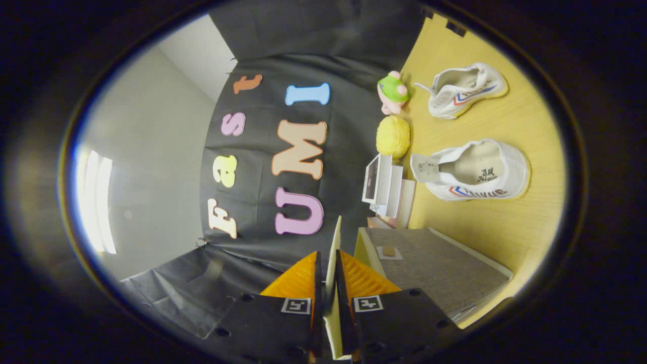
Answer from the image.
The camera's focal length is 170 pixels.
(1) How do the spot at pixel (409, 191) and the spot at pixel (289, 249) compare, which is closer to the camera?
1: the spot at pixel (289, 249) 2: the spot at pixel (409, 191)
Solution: 2: the spot at pixel (409, 191)
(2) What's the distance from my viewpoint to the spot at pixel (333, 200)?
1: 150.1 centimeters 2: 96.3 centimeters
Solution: 2: 96.3 centimeters
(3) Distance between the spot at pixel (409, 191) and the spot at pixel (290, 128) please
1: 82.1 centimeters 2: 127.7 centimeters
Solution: 1: 82.1 centimeters
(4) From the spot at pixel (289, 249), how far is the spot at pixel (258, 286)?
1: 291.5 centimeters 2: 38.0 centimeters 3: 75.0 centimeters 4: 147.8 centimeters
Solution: 2: 38.0 centimeters
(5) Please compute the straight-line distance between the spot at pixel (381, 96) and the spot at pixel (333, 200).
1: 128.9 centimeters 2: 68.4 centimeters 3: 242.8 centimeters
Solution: 2: 68.4 centimeters
